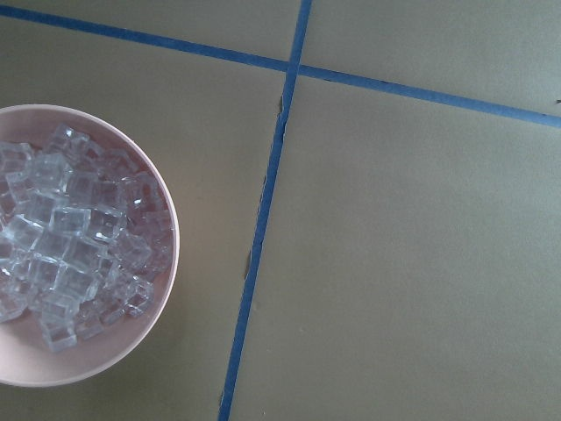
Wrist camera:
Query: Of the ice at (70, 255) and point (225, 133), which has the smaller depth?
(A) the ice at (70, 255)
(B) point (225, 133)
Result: A
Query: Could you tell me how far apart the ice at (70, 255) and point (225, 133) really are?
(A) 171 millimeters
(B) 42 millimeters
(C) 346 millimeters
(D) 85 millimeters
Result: A
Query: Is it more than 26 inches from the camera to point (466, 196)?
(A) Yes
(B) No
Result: B
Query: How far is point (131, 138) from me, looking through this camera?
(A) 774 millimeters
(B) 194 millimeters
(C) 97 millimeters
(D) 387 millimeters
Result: D
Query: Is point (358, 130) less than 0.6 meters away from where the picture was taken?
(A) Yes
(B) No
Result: A
